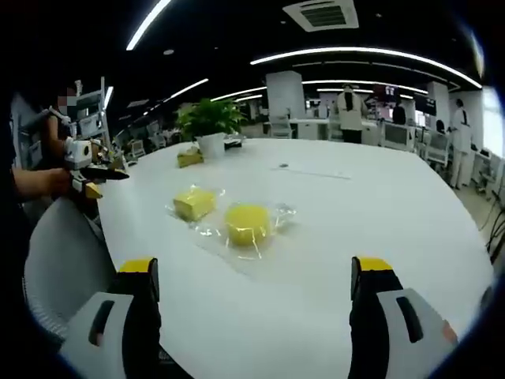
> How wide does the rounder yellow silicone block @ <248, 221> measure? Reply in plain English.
Best guess: 6.8 cm.
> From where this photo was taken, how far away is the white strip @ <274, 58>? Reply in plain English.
About 328.8 cm.
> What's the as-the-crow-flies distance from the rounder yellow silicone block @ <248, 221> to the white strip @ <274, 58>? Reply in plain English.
About 449.2 cm apart.
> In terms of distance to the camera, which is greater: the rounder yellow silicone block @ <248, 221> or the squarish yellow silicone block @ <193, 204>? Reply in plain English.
The squarish yellow silicone block is the farther one.
